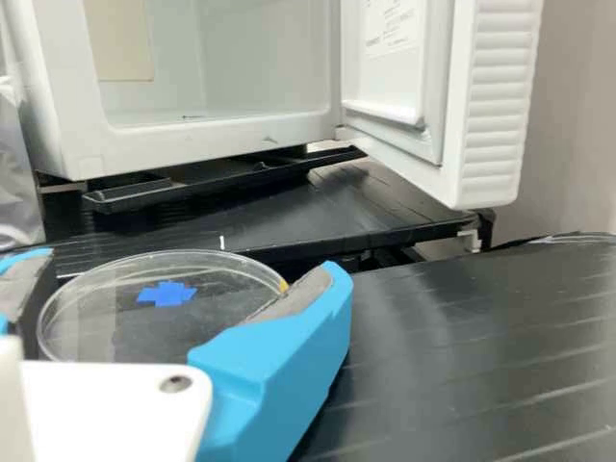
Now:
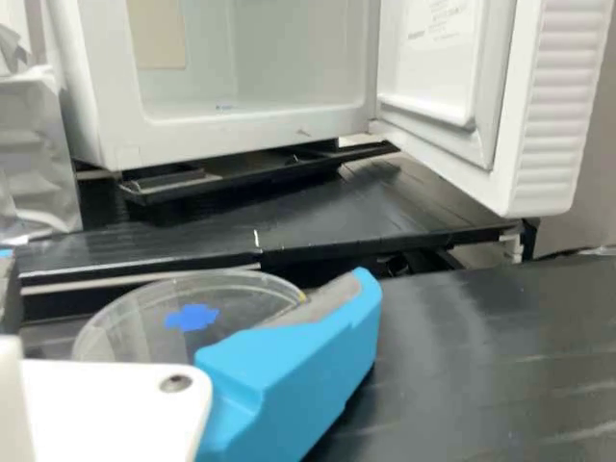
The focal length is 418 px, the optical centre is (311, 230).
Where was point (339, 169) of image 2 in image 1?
[307, 175]
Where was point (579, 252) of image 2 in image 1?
[529, 242]
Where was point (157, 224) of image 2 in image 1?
[122, 233]
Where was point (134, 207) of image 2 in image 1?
[98, 217]
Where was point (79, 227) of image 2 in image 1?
[42, 239]
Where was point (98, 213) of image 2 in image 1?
[63, 225]
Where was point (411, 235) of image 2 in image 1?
[373, 233]
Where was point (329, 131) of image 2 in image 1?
[297, 138]
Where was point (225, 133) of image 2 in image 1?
[191, 141]
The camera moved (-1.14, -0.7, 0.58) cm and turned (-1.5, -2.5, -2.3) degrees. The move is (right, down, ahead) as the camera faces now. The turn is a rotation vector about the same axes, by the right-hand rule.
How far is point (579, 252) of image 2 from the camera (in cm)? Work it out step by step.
In image 1: (529, 242)
Lens distortion: small
With the camera's turn undone = (529, 242) rotated by (1.5, 2.5, 2.3) degrees = (552, 241)
Disparity in x = 552 - 579 = -27 px
Pixels from centre = 552 - 311 = 241 px
Depth = (focal length * move right - pixels from centre * move ahead) / disparity = (418 * (-1.14) - 241 * 0.58) / (-27) = (-476.52 - 139.78) / (-27) = -616.3 / (-27) = 22.8 cm
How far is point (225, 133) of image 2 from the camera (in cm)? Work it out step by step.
In image 1: (191, 141)
Lens distortion: small
With the camera's turn undone = (191, 141) rotated by (1.5, 2.5, 2.3) degrees = (214, 126)
Disparity in x = 214 - 225 = -11 px
Pixels from centre = 214 - 311 = -97 px
Depth = (focal length * move right - pixels from centre * move ahead) / disparity = (418 * (-1.14) - (-97) * 0.58) / (-11) = (-476.52 - (-56.26)) / (-11) = -420.26 / (-11) = 38.2 cm
